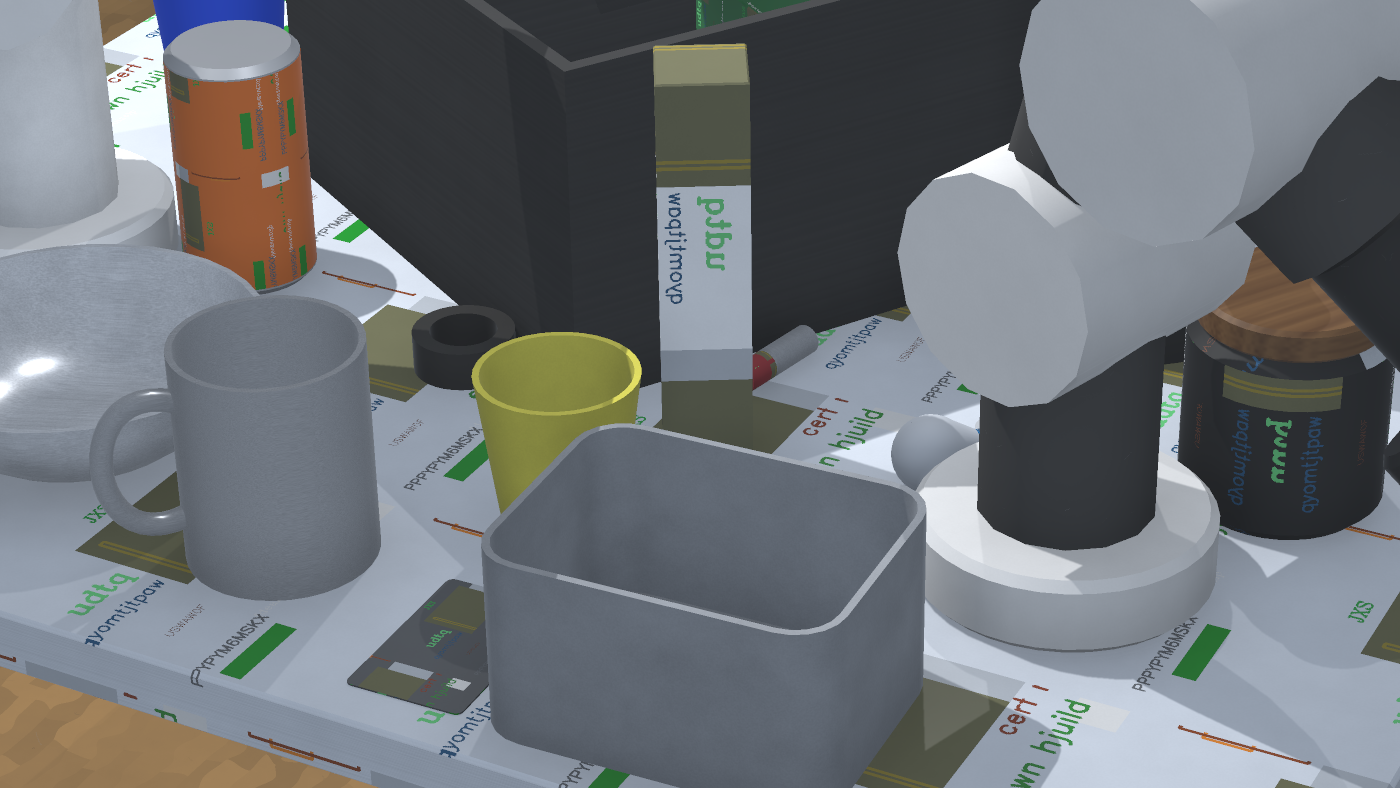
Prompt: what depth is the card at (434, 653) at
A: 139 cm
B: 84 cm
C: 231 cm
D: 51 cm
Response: A

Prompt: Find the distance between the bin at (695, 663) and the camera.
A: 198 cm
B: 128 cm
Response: B

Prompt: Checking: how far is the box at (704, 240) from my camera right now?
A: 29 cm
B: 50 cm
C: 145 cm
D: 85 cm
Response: C

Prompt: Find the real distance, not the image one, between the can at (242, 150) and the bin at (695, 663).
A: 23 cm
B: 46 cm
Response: B

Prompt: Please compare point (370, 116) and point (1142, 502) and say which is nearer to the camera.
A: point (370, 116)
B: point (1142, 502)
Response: B

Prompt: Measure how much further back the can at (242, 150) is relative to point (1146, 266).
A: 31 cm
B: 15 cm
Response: A

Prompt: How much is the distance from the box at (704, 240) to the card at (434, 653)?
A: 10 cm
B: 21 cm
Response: B

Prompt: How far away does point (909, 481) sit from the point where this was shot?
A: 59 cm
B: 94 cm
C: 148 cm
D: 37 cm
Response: C

